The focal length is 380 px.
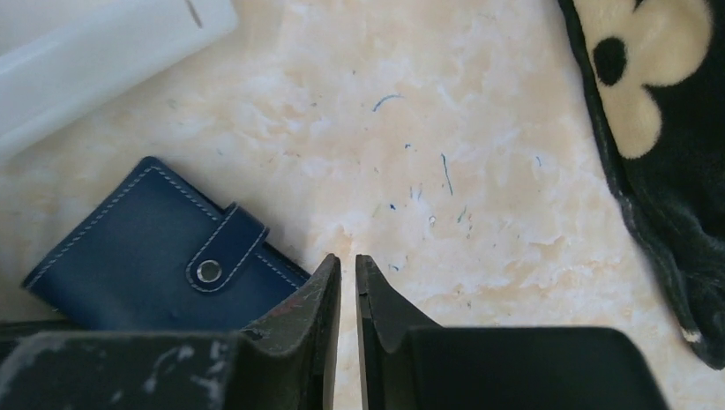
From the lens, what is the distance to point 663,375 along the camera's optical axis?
0.908ft

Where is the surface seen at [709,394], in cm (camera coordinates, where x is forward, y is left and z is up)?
(29.1, -26.6, -14.5)

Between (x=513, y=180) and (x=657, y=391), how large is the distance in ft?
0.723

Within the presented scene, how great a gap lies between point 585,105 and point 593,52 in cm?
3.7

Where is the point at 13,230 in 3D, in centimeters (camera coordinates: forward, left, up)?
(16.3, 15.2, -1.1)

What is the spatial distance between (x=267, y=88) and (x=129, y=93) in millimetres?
63

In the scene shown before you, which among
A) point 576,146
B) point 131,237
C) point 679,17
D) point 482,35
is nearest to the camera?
point 131,237

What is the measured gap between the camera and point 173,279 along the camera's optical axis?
16.7cm

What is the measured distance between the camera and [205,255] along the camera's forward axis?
17.0 cm

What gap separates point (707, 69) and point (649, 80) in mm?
24

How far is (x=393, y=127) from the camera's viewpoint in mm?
214

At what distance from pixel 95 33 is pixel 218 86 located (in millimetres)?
58

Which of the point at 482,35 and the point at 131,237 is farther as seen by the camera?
the point at 482,35

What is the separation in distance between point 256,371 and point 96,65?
0.483 feet

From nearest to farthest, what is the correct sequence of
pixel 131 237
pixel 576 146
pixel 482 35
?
pixel 131 237, pixel 482 35, pixel 576 146

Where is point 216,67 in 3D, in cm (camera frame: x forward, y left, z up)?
(18.7, 7.2, 6.8)

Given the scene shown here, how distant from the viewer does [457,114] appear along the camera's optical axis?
0.226 meters

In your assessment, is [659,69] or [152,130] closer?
[152,130]

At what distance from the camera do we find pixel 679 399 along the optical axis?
0.281m

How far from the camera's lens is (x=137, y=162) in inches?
6.96

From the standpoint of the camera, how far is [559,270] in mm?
249

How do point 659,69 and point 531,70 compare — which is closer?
point 659,69

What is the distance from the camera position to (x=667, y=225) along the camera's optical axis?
248 mm
